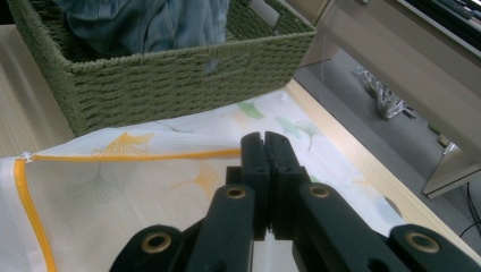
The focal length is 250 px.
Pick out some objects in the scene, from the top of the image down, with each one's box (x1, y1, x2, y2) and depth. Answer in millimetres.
green woven basket: [8, 0, 315, 136]; 224 mm
blue cloth: [54, 0, 229, 56]; 278 mm
clear plastic bag: [354, 67, 406, 119]; 1741 mm
white mesh laundry bag: [0, 91, 403, 272]; 240 mm

